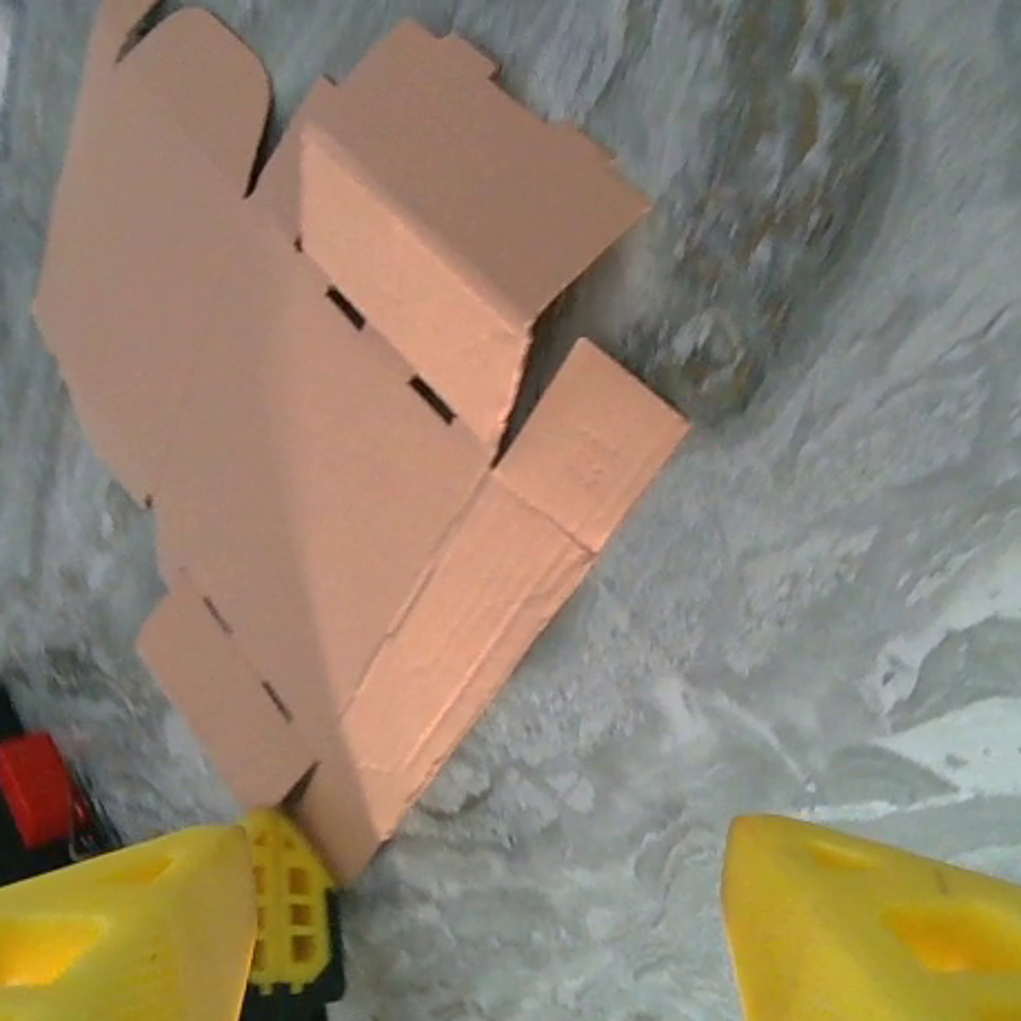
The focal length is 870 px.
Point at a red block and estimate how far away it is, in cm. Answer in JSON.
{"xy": [29, 775], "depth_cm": 52.7}
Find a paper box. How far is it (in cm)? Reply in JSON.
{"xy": [291, 356], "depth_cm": 29.3}
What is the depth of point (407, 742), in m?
0.287
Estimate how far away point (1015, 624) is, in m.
0.161
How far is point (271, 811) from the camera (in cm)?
32.7
